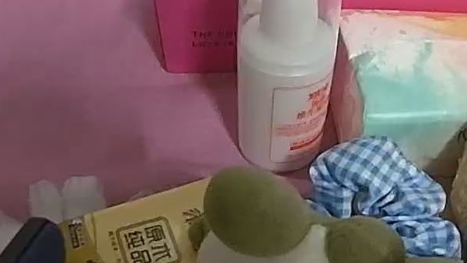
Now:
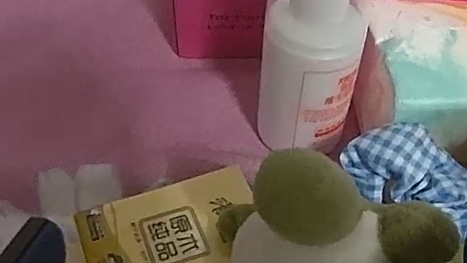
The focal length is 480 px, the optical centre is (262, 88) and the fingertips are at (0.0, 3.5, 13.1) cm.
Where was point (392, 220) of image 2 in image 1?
[336, 234]
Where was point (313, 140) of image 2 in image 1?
[289, 153]
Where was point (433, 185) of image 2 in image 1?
[400, 198]
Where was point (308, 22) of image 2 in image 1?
[276, 40]
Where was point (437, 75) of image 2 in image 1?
[407, 89]
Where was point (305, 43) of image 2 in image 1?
[274, 61]
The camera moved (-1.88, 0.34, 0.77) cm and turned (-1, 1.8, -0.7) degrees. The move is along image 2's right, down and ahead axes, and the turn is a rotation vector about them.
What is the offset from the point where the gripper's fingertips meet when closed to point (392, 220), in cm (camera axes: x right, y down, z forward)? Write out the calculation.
Same point in image 1: (336, 234)
Lens distortion: significant, but it mostly cancels in the depth
With the camera's turn undone = (336, 234) rotated by (1, -1.8, 0.7) degrees = (319, 225)
Shift in x = 319 − 392 = -73 px
Pixels from centre = 319 − 262 = 57 px
Depth = (focal length × move right − pixels from centre × move ahead) ÷ shift = (480 × (-1.88) − 57 × 0.77) ÷ (-73) = (-902.4 − 43.89) ÷ (-73) = -946.29 ÷ (-73) = 13.0 cm
Right of the camera ≈ 3.7 cm
Down from the camera ≈ 3.8 cm
Offset = (right, down, depth) − fingertips = (3.7, 3.8, 13.0) − (0.0, 3.5, 13.1) = (3.7, 0.3, -0.1) cm
Between the fingers? maybe
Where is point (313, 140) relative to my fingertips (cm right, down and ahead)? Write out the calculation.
Same point in image 1: (289, 153)
Lens distortion: small
With the camera's turn undone = (289, 153) rotated by (1, -1.8, 0.7) degrees = (273, 145)
Shift in x = 273 − 313 = -40 px
Pixels from centre = 273 − 262 = 11 px
Depth = (focal length × move right − pixels from centre × move ahead) ÷ shift = (480 × (-1.88) − 11 × 0.77) ÷ (-40) = (-902.4 − 8.47) ÷ (-40) = -910.87 ÷ (-40) = 22.8 cm
Right of the camera = (x − centre x) × depth ÷ focal length = (313 − 262) × 22.8 ÷ 480 = 2.4 cm
Down from the camera = (y − centre y) × depth ÷ focal length = (140 − 88) × 22.8 ÷ 480 = 2.5 cm
Offset = (right, down, depth) − fingertips = (2.4, 2.5, 22.8) − (0.0, 3.5, 13.1) = (2.4, -1.0, 9.7) cm
Between the fingers? no
